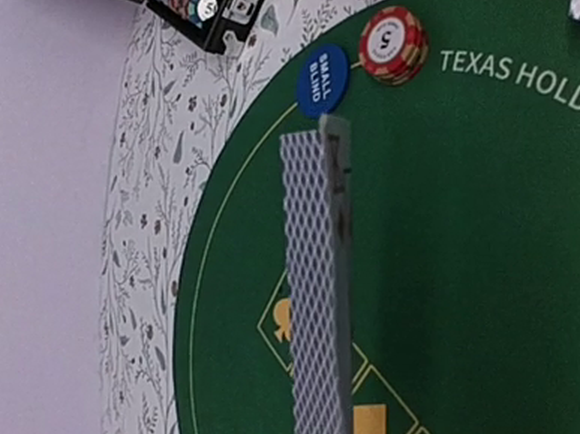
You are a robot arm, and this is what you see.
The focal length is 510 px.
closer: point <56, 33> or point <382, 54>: Point <382, 54>.
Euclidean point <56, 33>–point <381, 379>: 58.9 cm.
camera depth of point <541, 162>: 19.6 cm.
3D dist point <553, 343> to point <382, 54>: 16.8 cm.
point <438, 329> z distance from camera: 23.0 cm.
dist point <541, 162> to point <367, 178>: 10.2 cm.
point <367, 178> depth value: 27.7 cm.
